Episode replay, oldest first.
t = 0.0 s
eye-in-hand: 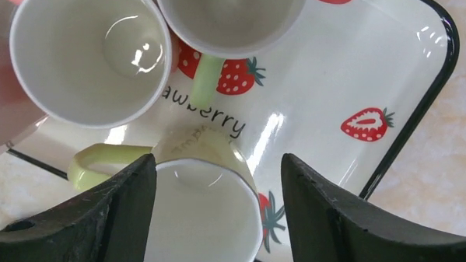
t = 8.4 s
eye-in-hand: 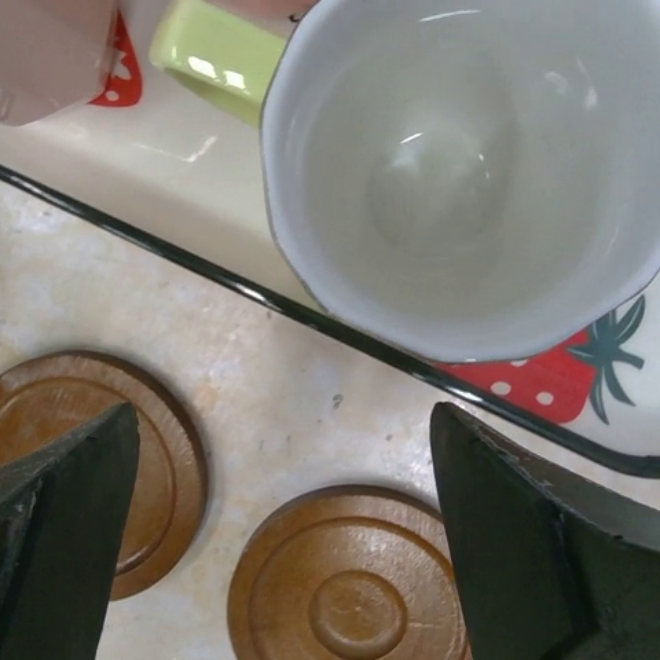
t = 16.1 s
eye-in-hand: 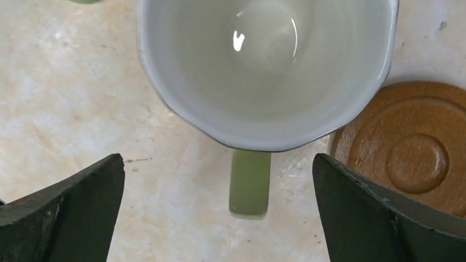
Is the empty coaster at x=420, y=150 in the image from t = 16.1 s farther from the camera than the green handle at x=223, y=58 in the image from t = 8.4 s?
Yes
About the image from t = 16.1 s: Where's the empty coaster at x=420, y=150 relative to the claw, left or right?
Right
